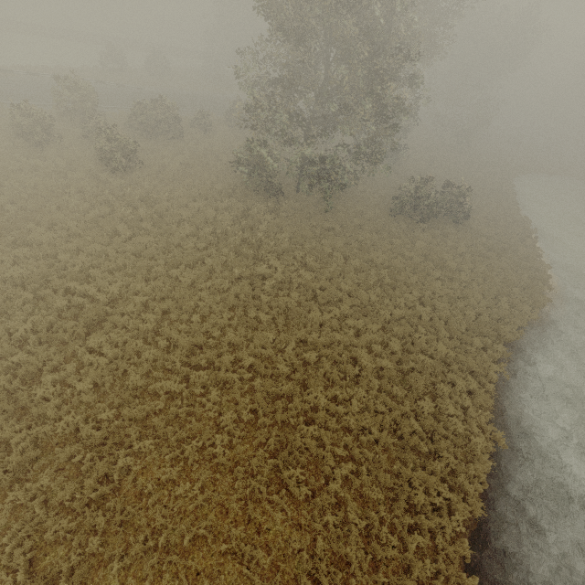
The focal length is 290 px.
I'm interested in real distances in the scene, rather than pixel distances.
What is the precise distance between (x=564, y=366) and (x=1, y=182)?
111 feet

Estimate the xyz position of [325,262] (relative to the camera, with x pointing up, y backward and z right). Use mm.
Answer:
(1866, -18375, 2096)

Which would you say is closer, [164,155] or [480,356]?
[480,356]

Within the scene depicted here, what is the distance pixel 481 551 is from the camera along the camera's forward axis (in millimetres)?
9164

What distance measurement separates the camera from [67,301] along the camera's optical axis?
12.2 m

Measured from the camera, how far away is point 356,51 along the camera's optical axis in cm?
1614

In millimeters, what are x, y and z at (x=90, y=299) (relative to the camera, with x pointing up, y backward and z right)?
(-303, -12938, -8915)

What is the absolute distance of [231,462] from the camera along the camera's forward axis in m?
9.50

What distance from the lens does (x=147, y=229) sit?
17.1 metres

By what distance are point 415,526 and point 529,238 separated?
2691 cm

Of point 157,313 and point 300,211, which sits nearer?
point 157,313

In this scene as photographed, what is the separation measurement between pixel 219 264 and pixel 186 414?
799cm

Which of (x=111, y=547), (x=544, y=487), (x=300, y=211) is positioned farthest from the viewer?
(x=300, y=211)

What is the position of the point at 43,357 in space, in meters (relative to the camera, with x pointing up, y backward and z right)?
(-2.32, -10.39, -8.85)

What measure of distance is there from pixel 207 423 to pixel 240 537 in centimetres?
338

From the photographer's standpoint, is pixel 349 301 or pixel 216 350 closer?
pixel 216 350

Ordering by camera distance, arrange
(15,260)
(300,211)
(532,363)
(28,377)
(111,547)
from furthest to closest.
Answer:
(300,211), (532,363), (15,260), (28,377), (111,547)

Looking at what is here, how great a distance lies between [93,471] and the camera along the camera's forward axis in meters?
8.52
